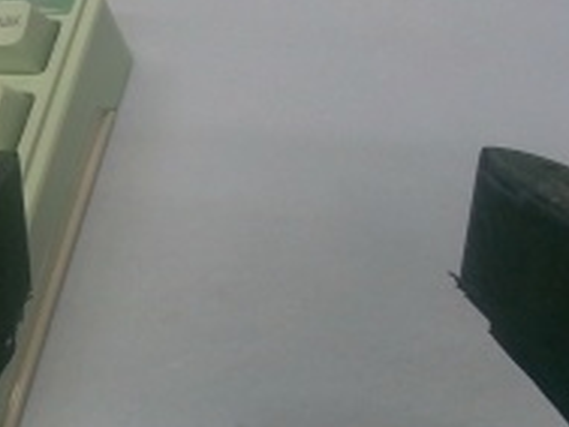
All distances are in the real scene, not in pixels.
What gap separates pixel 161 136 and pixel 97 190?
0.085 feet

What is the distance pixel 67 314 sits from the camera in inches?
6.43

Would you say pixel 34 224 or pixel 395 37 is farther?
pixel 395 37

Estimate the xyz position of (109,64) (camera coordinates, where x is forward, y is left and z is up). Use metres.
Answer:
(0.193, 0.053, 0.045)

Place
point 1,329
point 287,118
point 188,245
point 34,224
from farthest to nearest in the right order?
point 287,118, point 188,245, point 34,224, point 1,329

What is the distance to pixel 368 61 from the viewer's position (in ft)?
0.69

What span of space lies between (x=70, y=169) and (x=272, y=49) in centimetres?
8.1

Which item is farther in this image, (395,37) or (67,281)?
(395,37)

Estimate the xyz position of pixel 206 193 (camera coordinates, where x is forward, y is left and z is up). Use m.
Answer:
(0.184, 0.023, 0.006)

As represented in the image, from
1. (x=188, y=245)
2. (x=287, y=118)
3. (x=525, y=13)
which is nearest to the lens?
(x=188, y=245)

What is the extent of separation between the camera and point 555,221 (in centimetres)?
8.3

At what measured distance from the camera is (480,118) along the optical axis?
0.20 m

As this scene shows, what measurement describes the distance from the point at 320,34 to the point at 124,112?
0.227 feet

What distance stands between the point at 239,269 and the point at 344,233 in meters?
0.03

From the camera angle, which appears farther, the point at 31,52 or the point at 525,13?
the point at 525,13

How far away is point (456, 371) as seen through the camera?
0.15m

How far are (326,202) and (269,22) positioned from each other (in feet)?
0.25

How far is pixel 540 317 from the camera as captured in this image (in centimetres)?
8.7

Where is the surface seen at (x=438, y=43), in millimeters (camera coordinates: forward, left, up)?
(213, -48, 54)

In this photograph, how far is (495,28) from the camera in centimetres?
21.6

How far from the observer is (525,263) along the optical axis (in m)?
0.09

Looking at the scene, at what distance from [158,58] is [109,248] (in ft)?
0.24

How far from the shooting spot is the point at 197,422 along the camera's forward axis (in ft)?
0.49
